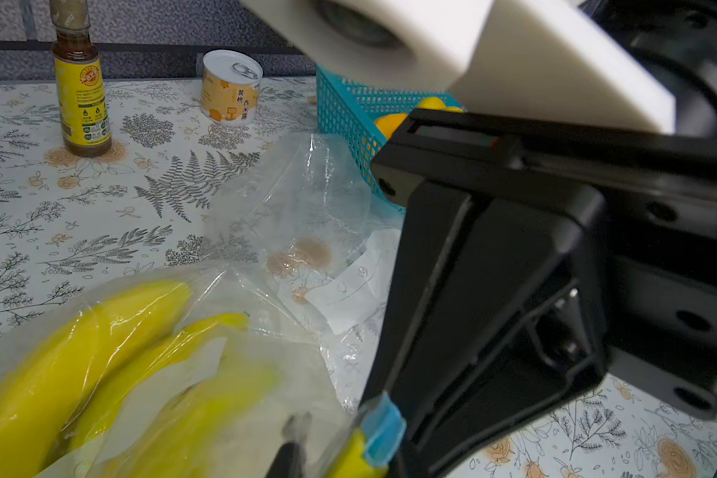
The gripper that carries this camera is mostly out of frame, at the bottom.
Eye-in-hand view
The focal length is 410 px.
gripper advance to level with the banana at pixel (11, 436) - 2.6 inches
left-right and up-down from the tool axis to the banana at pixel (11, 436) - 6.0 inches to the left, 3.1 inches down
